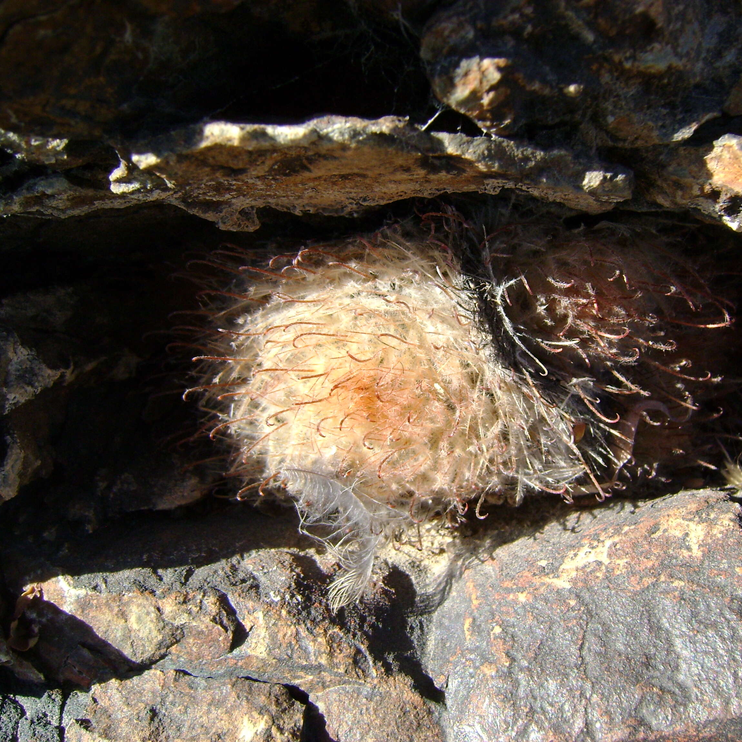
How far away does the rock at (349, 168) sit from the point where this was shot? Measure in centimeters. Just the number.
11.6

